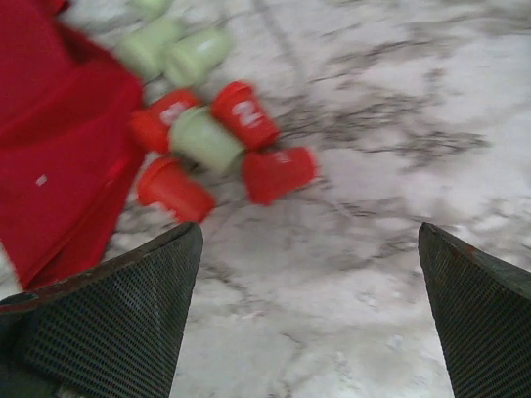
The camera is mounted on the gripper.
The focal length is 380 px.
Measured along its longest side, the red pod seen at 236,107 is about 4.7 cm.
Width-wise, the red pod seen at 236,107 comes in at 2.7 cm.
